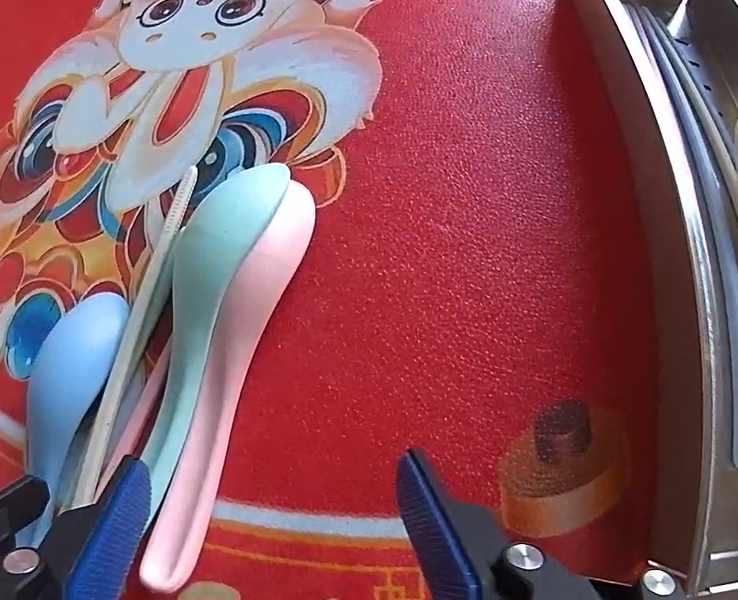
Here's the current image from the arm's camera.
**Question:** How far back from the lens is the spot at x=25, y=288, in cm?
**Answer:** About 17.7cm.

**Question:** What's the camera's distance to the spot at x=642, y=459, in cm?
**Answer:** About 13.7cm.

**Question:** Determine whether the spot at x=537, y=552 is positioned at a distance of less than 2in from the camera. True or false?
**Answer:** False.

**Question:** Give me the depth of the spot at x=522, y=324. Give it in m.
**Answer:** About 0.155m.

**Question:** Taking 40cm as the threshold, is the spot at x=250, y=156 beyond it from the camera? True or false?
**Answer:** False.

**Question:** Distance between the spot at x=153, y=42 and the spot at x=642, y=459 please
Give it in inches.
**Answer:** About 11.4in.

